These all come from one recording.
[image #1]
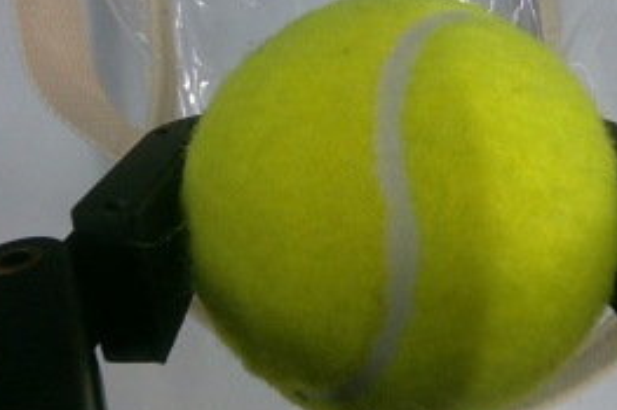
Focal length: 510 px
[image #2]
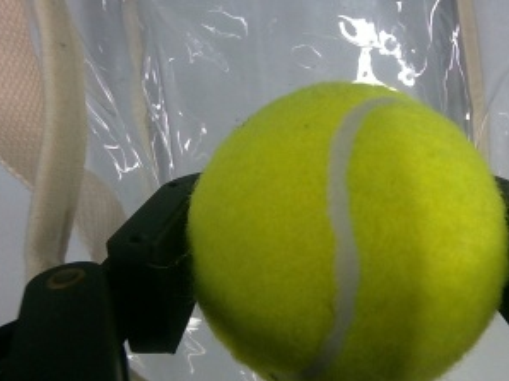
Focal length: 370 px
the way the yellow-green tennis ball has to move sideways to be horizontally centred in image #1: left.
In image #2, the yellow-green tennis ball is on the right.
